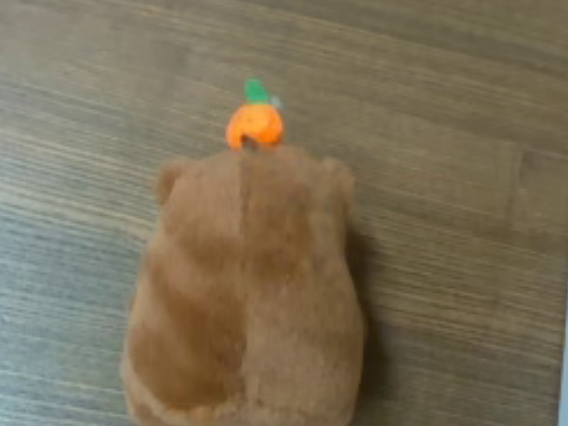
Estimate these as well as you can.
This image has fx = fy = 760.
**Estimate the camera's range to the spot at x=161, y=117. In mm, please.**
346 millimetres

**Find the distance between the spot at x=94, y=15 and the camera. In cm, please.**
36.4 centimetres

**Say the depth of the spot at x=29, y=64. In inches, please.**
13.8 inches

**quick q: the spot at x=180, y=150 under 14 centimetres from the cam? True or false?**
false

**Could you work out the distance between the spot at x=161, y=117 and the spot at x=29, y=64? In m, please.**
0.061 metres

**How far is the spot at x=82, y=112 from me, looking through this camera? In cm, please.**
34.4 centimetres

